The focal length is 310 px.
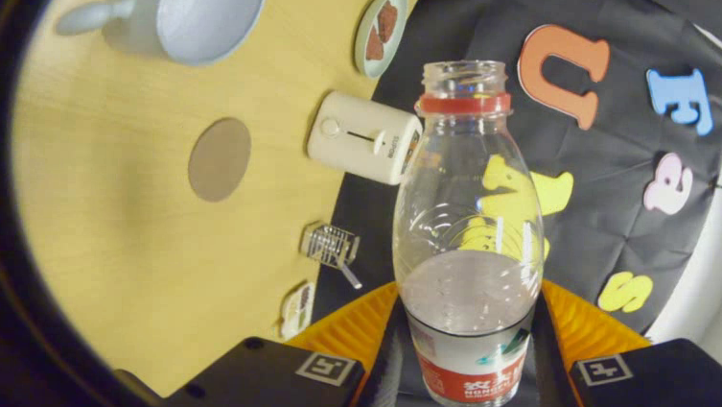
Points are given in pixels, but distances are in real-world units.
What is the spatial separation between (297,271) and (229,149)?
41.4 centimetres

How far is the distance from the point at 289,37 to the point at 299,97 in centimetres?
11.5

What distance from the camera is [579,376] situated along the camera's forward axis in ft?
0.187

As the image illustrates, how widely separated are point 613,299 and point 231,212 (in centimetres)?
122.0

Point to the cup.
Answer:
(183, 5)

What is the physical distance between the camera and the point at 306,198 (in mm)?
617

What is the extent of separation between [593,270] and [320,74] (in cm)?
103.9

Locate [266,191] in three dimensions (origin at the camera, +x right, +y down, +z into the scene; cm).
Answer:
(-14.7, -1.6, 46.7)

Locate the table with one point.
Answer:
(133,266)

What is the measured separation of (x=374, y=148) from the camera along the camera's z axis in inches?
18.18

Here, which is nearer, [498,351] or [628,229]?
[498,351]

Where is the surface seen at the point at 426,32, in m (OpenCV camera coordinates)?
(0.147, -0.535, 0.733)

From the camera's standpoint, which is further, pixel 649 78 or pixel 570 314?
pixel 649 78

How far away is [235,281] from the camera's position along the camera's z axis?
0.451m

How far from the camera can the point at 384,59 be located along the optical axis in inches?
23.96

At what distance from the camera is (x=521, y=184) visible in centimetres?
9.2

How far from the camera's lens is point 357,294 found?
3.004ft

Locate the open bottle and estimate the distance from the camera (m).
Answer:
[470, 227], 0.095 m

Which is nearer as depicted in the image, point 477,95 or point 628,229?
point 477,95

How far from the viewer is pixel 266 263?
1.754 feet
